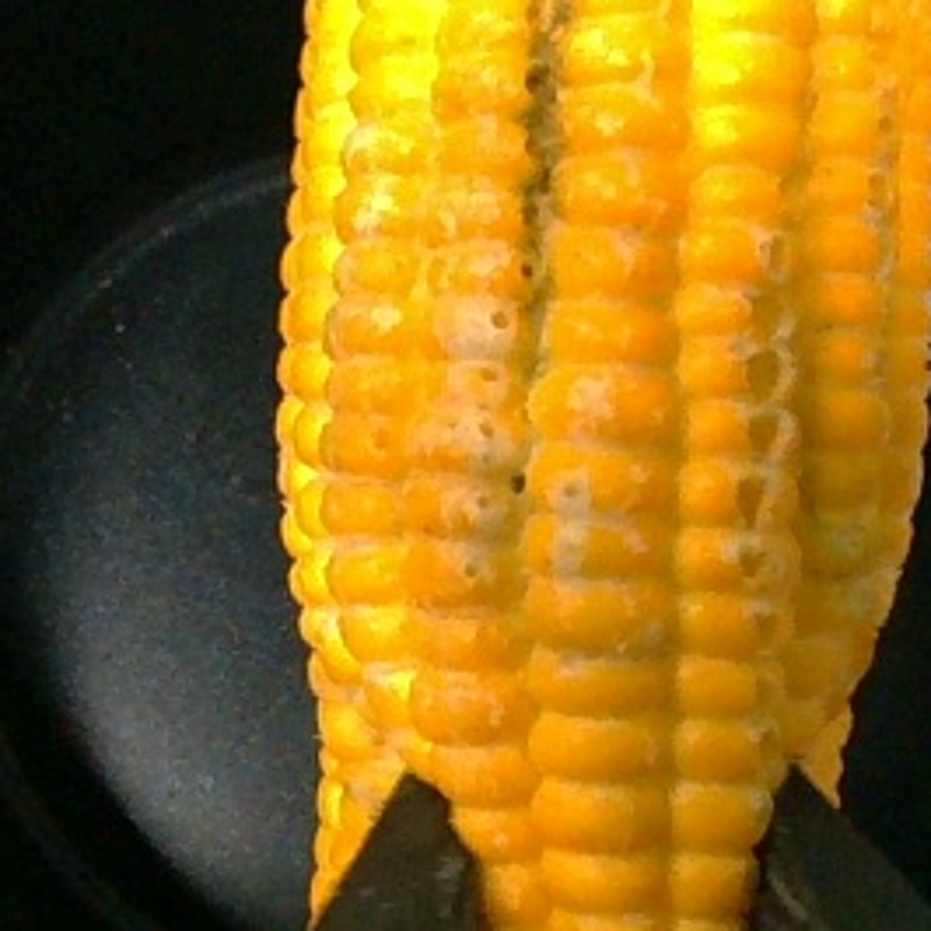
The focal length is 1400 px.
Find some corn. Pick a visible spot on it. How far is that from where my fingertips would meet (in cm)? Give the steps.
Where the fingertips would meet: pixel (552, 767), depth ≈ 10.0 cm
Corn: pixel (617, 218), depth ≈ 8.5 cm
Ahead = object depth - fingertip depth = 8.5 - 10.0 = -1.5 cm
Right of the fingertips ≈ 0.3 cm
Down from the fingertips ≈ -3.7 cm
Distance = √(ahead² + right² + down²) = √((-1.5)² + 0.3² + (-3.7)²) = 4.0 cm
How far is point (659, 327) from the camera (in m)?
0.084
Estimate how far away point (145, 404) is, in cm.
24.0
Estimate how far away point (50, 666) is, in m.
0.232
